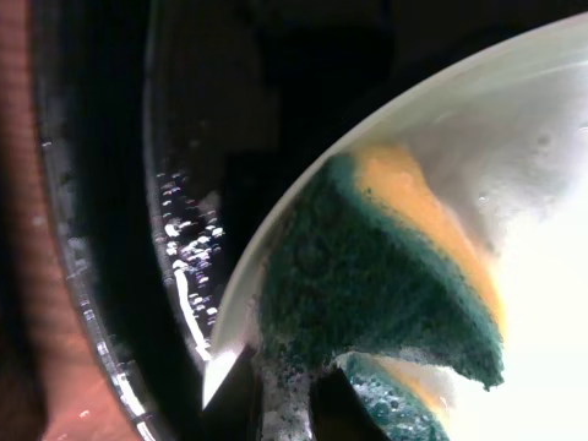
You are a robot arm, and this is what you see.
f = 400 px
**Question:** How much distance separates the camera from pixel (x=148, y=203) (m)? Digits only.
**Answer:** 0.095

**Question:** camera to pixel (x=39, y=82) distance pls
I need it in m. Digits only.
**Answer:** 0.089

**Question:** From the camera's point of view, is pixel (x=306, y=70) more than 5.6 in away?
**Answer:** no

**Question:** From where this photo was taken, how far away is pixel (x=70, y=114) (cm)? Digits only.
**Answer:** 9.0

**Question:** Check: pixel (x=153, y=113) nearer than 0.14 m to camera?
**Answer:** yes

